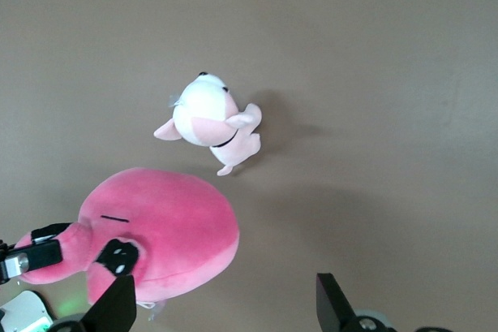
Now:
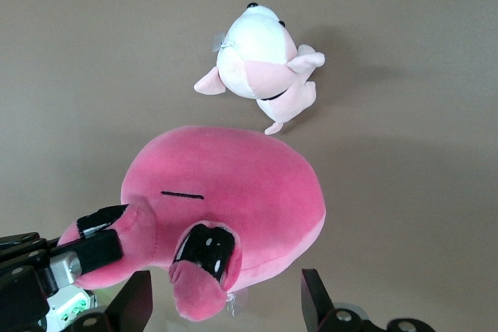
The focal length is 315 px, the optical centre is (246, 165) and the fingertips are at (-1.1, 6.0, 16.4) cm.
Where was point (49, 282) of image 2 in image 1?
[2, 271]
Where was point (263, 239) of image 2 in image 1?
[169, 256]
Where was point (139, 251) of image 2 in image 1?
[75, 258]
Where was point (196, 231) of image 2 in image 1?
[110, 243]
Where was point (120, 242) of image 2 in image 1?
[61, 249]
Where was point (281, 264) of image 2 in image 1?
[188, 279]
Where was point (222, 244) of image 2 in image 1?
[128, 254]
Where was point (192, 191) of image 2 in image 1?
[122, 216]
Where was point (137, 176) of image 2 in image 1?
[88, 203]
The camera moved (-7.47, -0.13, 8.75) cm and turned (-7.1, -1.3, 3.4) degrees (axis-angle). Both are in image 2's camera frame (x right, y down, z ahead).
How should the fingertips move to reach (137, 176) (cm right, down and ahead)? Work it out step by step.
Match in image 1: (88, 203)
Lens distortion: small
With the camera's turn undone = (88, 203) rotated by (7.1, 1.3, -3.4) degrees = (100, 172)
Disparity in x = 100 - 137 = -37 px
Pixels from centre = 100 - 246 = -146 px
Depth = (focal length * move right - pixels from centre * move ahead) / disparity = (315 * (-7.47) - (-146) * 8.75) / (-37) = (-2353.05 - (-1277.5)) / (-37) = -1075.55 / (-37) = 29.1 cm
Right of the camera = (x - centre x) * depth / focal length = (137 - 246) * 29.1 / 315 = -10.1 cm
Down from the camera = (y - centre y) * depth / focal length = (176 - 165) * 29.1 / 315 = 1.0 cm
Offset = (right, down, depth) - fingertips = (-10.1, 1.0, 29.1) - (-1.1, 6.0, 16.4) = (-9.0, -5.0, 12.7) cm
Would closing now pinch that exact spot? no
